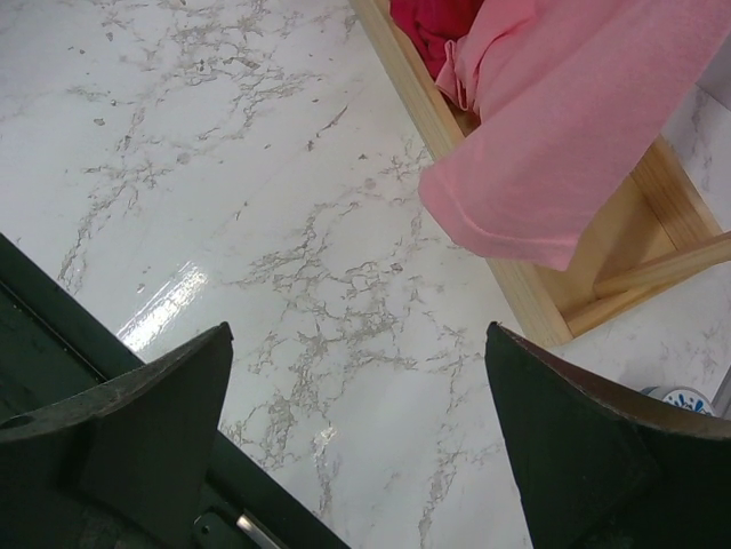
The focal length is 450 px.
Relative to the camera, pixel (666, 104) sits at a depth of 6.6 inches.
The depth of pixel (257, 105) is 19.0 inches.
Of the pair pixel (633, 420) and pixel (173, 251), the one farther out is pixel (173, 251).
